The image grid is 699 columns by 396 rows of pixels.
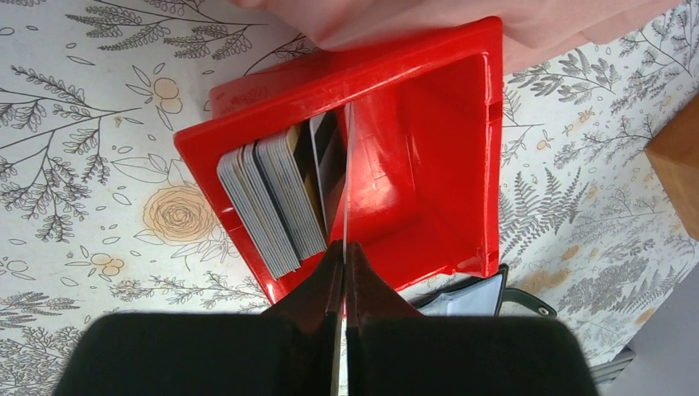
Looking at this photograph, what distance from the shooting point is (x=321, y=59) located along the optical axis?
0.16 metres

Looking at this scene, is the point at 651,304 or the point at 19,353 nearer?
the point at 19,353

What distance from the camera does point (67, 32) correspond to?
0.14 m

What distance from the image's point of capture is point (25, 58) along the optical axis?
0.14m

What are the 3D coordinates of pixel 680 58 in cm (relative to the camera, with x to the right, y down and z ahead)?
(26.8, -11.6, 28.6)

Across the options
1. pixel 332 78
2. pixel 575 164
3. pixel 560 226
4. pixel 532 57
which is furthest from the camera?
pixel 560 226

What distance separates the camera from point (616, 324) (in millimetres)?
568

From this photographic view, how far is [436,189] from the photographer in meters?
0.22

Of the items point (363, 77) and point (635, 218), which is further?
point (635, 218)

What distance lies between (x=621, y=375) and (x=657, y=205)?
51.4 cm

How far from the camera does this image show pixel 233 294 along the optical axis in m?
0.25

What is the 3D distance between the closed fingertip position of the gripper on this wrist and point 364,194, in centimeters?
9.3

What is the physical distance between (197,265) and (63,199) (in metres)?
0.08

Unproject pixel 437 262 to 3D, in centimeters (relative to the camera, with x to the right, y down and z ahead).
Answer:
(5.9, 4.2, 24.3)

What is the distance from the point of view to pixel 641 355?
2.257ft

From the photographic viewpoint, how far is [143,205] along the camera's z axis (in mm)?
192

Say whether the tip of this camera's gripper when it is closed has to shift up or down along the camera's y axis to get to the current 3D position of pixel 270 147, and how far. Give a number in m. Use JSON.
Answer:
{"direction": "up", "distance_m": 0.036}

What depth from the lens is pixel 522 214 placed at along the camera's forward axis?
32.0cm

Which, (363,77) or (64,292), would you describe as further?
(64,292)

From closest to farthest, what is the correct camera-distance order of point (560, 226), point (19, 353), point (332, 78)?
point (332, 78) < point (19, 353) < point (560, 226)

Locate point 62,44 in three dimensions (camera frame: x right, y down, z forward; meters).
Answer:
(-0.120, -0.065, 0.145)

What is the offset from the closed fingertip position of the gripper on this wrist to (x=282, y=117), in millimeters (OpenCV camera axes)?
(-20, -46, -35)

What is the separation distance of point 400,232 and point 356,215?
0.124 ft

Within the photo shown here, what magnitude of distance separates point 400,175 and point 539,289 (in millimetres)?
278

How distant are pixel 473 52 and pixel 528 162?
190 mm

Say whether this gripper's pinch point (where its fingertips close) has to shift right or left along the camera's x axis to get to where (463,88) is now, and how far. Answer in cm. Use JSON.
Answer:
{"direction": "right", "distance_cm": 4.9}

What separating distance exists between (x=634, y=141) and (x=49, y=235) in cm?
44.7
